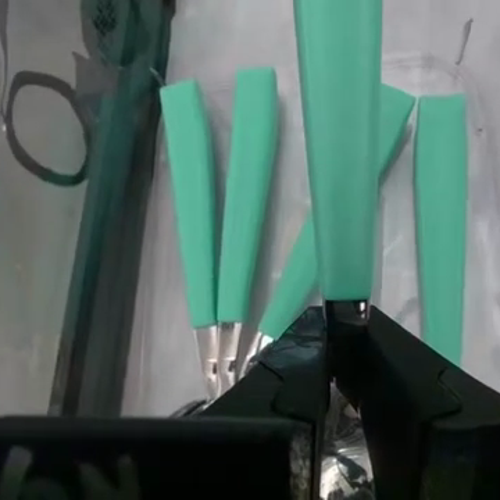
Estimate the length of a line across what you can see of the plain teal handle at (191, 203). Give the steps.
Actual size: about 1.6 cm
Edges: (175, 206), (214, 201)
Size in the image = sqrt((214 - 175)^2 + (206 - 201)^2) = 39 px
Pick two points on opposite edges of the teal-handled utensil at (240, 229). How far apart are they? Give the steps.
Actual size: about 1.5 cm
Edges: (223, 228), (260, 232)
Size in the image = sqrt((260 - 223)^2 + (232 - 228)^2) = 37 px
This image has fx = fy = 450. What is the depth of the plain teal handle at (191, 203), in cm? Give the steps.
Depth = focal length * actual size / size in the image = 450 * 1.6 / 39 = 18.5 cm
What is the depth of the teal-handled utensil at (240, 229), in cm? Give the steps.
Depth = focal length * actual size / size in the image = 450 * 1.5 / 37 = 18.2 cm
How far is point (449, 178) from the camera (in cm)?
16.6
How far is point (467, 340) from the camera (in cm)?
16.1
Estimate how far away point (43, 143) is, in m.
0.209
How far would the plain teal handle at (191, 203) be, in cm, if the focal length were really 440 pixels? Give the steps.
Depth = focal length * actual size / size in the image = 440 * 1.6 / 39 = 18.1 cm
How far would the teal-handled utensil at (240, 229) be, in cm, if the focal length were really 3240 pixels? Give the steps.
Depth = focal length * actual size / size in the image = 3240 * 1.5 / 37 = 131.4 cm
